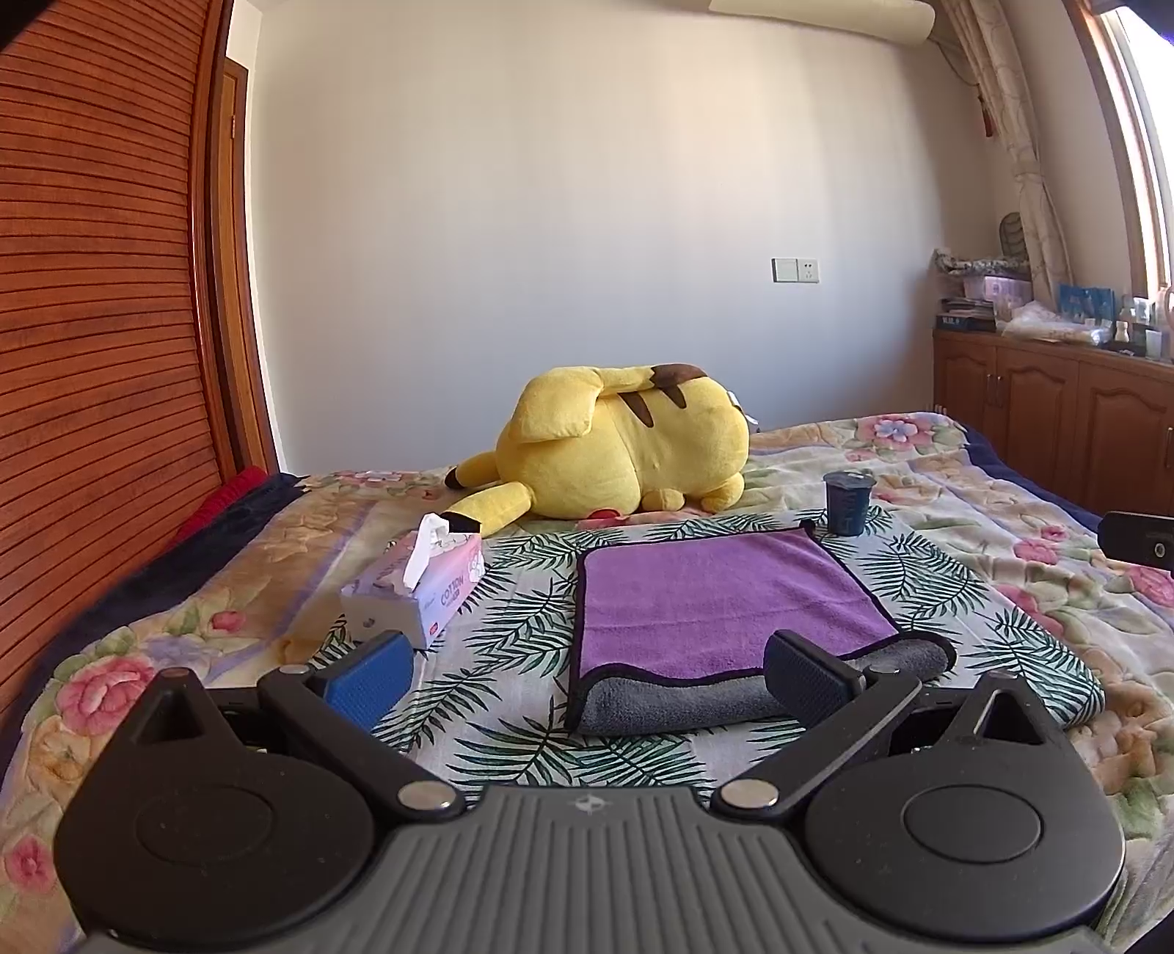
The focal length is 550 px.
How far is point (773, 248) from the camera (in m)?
1.63
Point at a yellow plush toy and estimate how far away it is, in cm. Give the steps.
Pixel: (588, 439)
Edge pixels: (586, 367), (600, 510)
Apparent size = √((600 - 586)² + (510 - 367)²) = 144 px
True size ≈ 21.6 cm
Depth = focal length × true size / apparent size = 550 × 21.6 / 144 = 82.5 cm
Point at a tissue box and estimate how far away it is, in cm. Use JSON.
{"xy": [376, 604], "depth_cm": 45.9}
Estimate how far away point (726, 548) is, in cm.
61.4
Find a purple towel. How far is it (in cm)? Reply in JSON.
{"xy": [679, 617], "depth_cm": 48.3}
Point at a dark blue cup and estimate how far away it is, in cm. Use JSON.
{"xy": [850, 488], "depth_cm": 60.1}
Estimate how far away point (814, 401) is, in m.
1.80
